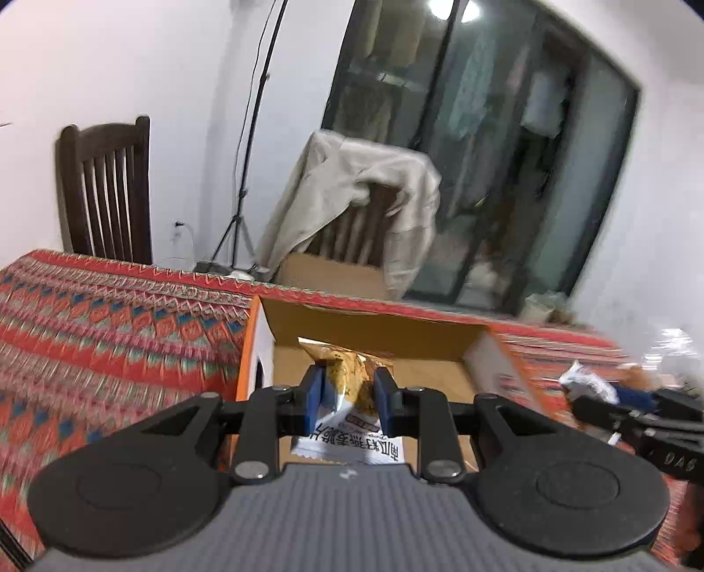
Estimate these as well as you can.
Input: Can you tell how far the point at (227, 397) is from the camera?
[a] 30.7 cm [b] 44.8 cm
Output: a
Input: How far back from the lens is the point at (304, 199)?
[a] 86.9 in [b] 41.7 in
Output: b
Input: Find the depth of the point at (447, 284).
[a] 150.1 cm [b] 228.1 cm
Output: b
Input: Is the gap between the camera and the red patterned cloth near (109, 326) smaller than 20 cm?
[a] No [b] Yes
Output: a
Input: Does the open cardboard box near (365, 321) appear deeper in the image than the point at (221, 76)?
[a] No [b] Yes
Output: a
